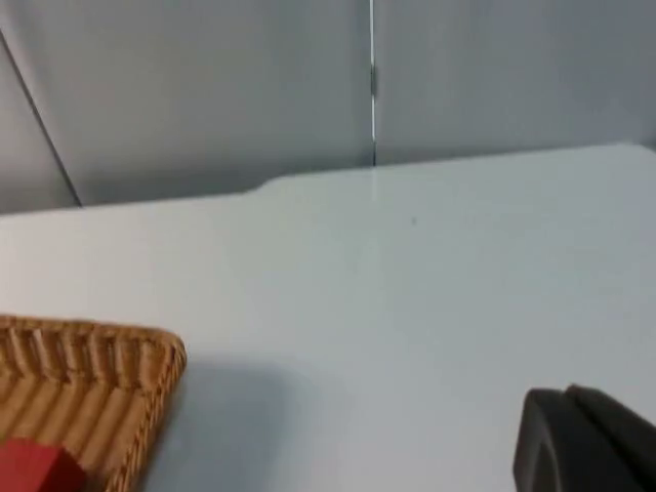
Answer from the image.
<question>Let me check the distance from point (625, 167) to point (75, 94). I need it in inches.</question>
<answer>26.4 in</answer>
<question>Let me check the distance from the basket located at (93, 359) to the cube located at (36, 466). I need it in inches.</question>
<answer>4.4 in</answer>
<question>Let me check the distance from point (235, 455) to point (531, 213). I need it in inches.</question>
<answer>17.1 in</answer>
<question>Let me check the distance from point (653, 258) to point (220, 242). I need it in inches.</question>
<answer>18.7 in</answer>
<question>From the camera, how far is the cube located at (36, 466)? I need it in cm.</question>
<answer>44.1 cm</answer>
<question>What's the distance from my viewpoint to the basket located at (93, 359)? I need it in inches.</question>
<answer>21.1 in</answer>
